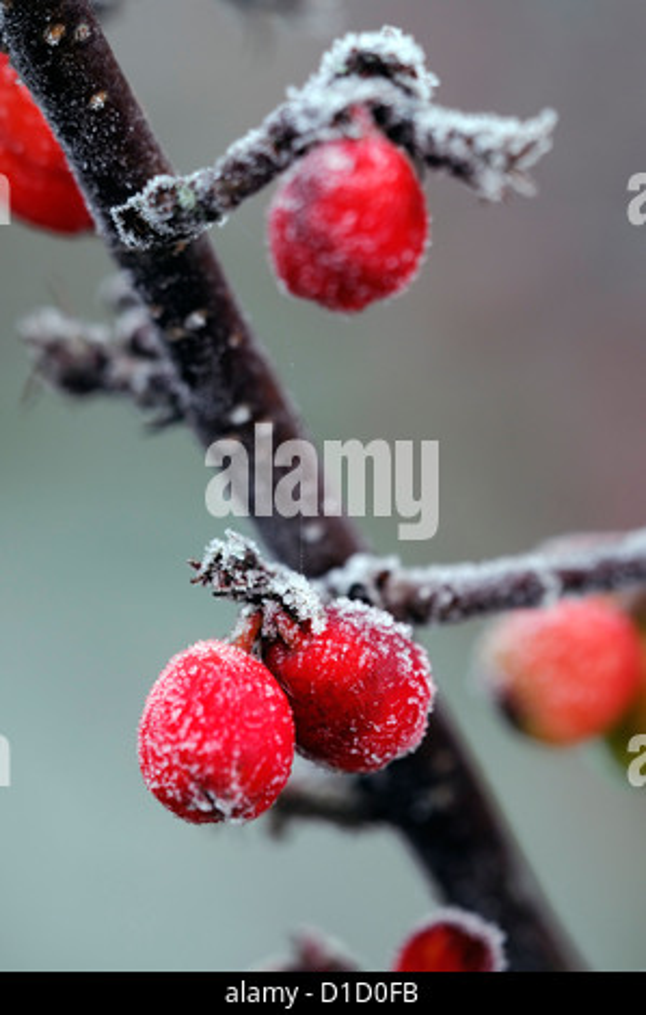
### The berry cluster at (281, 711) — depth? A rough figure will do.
Approx. 98 mm.

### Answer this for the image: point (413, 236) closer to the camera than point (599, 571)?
Yes.

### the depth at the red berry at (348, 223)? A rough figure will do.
Approx. 114 mm.

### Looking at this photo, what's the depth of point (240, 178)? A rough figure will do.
Approx. 111 mm.

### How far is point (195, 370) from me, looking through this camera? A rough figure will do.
Approx. 124 mm.

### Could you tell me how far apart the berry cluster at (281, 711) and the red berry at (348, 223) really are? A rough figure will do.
Approx. 34 mm.

